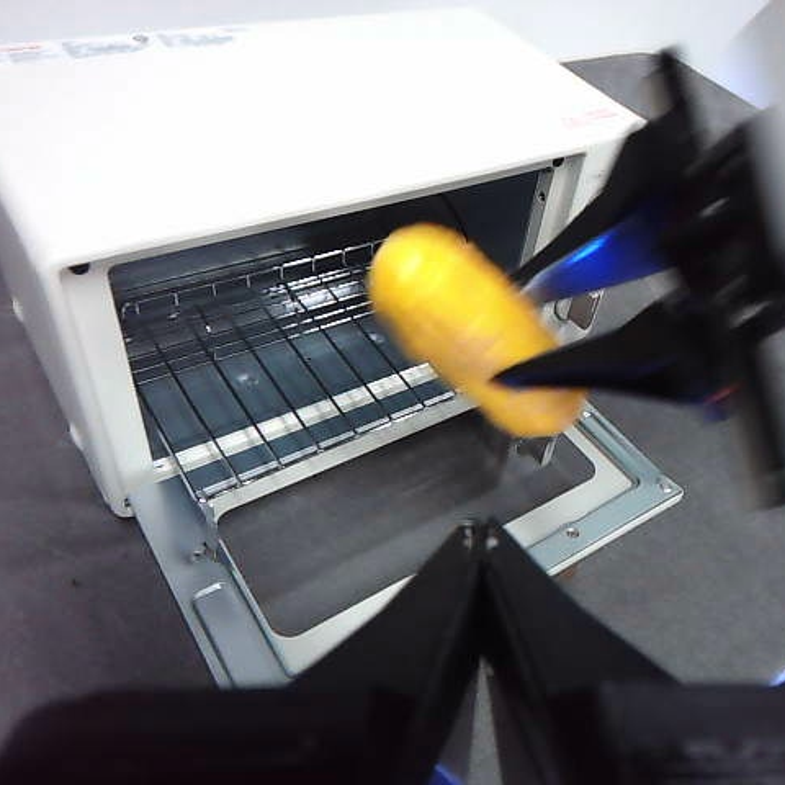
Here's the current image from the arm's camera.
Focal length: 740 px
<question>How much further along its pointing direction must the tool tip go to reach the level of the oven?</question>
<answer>Ignoring sideways offset, the oven is ahead of the fingertips along the approach axis by 24.1 cm.</answer>
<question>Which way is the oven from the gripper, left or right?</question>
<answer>Measured against the claw, the oven lies left.</answer>
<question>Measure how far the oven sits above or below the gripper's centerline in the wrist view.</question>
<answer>The up/down move of the end effector in its own frame that lines it up with the oven is 3.8 cm up.</answer>
